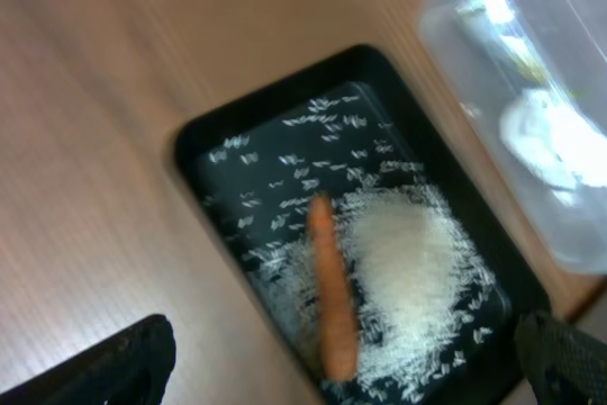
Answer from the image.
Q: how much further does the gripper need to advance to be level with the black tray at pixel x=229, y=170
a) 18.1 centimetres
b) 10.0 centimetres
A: a) 18.1 centimetres
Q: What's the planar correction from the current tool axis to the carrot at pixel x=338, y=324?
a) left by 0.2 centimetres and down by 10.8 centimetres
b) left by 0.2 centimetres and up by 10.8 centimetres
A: a) left by 0.2 centimetres and down by 10.8 centimetres
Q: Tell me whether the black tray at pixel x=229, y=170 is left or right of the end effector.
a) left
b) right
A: a) left
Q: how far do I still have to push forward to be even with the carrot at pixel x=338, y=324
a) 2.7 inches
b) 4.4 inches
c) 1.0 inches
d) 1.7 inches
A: b) 4.4 inches
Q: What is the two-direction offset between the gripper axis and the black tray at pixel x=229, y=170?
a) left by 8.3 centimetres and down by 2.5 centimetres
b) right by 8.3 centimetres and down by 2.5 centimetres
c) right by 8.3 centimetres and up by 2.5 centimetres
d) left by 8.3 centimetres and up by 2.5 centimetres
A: a) left by 8.3 centimetres and down by 2.5 centimetres
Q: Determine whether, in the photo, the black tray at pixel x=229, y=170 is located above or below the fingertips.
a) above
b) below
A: a) above
